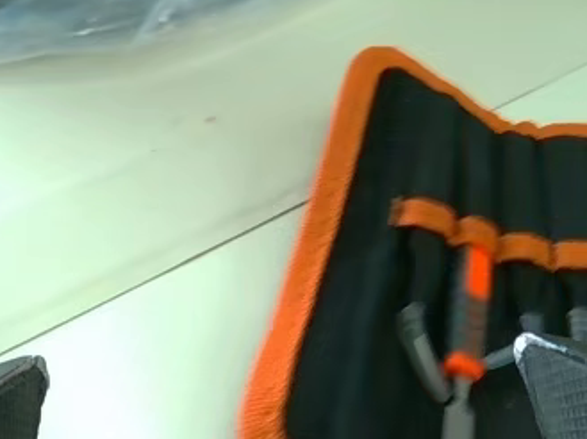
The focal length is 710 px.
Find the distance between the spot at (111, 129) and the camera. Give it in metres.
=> 0.278 m.
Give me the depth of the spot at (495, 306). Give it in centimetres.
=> 19.7 cm.
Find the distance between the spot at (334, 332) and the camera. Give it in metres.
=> Roughly 0.180 m.
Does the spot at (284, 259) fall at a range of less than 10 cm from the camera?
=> nope
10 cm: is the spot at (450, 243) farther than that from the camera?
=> yep
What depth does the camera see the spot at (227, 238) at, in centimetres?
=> I'd estimate 22.7 cm.
